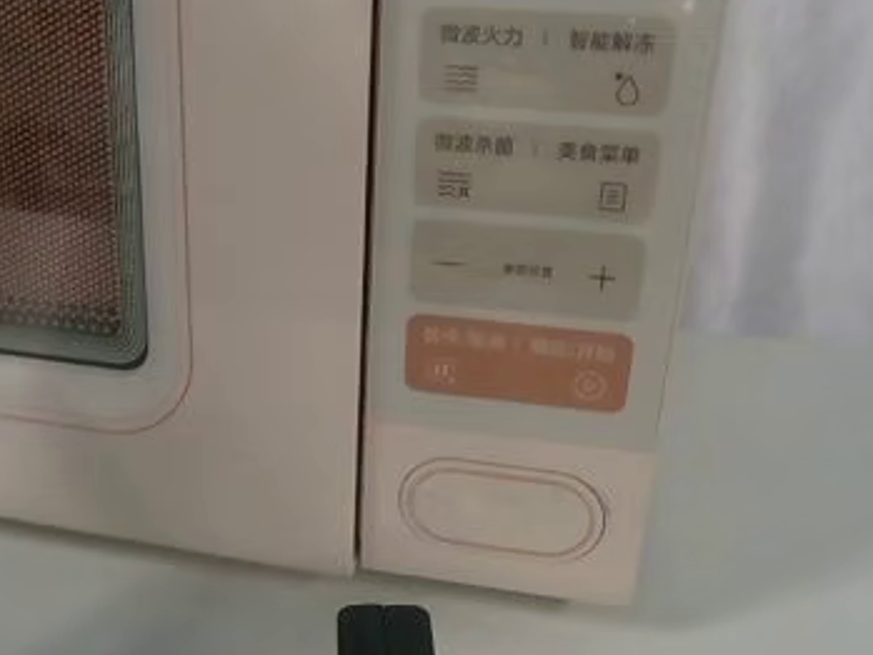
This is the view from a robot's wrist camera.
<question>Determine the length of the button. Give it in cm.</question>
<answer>Around 5.7 cm</answer>
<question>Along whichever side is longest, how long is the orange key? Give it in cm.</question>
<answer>Around 5.8 cm</answer>
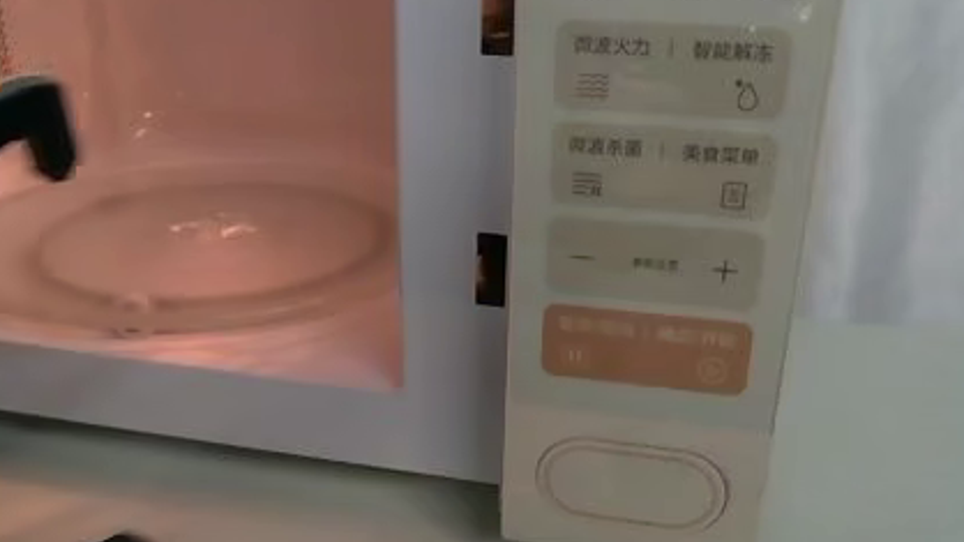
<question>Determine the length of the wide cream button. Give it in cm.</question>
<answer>Around 5.8 cm</answer>
